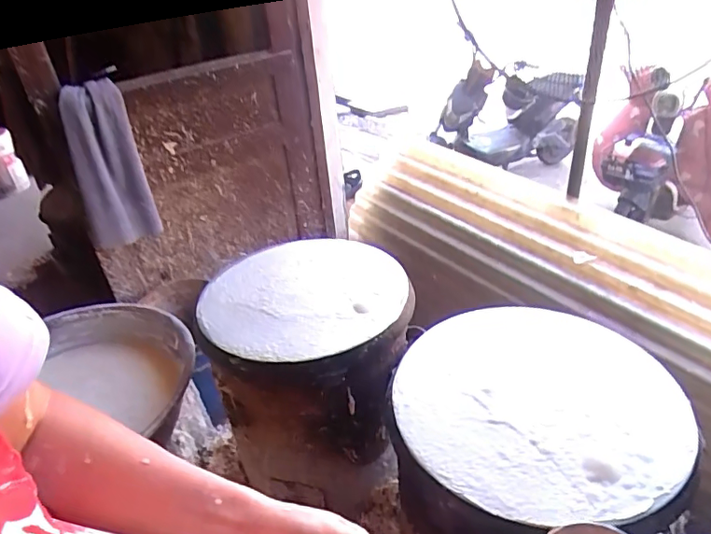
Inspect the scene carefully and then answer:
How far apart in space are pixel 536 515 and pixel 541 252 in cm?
120.0

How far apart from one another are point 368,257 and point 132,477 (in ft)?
2.288

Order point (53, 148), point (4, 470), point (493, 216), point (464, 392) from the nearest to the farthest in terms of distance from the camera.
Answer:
1. point (4, 470)
2. point (464, 392)
3. point (53, 148)
4. point (493, 216)

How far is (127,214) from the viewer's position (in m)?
1.572

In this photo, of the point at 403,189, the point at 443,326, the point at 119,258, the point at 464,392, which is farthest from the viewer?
the point at 403,189

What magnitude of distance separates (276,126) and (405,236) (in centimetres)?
65.4

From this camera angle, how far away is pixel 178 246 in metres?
1.753

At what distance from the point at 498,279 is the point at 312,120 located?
93.1 cm

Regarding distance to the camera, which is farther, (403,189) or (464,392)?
(403,189)

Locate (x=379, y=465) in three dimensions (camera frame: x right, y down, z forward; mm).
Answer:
(45, 378, 995)

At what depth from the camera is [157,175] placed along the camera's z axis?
65.74 inches

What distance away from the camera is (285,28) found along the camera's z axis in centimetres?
204.6

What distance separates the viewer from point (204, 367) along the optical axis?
4.730 ft

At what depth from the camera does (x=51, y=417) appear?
393 millimetres

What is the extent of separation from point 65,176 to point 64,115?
19.0 cm

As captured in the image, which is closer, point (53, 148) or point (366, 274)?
point (366, 274)

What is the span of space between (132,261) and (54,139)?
42.9 centimetres

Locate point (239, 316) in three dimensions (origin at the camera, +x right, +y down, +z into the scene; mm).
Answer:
(-204, 88, 918)

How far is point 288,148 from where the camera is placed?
6.268 feet

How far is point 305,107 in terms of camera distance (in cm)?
202.1

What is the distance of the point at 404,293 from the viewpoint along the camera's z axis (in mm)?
890

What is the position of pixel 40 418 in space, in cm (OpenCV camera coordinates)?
(-23.5, 11.3, 39.0)
